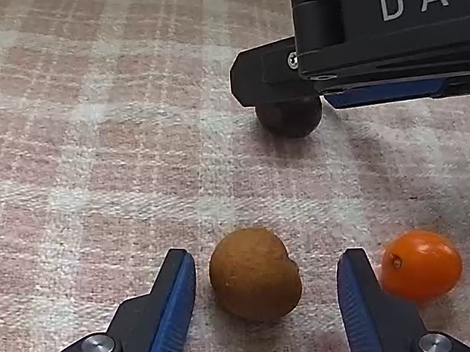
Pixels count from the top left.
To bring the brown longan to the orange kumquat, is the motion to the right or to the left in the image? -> right
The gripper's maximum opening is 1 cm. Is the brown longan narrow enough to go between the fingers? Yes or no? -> no
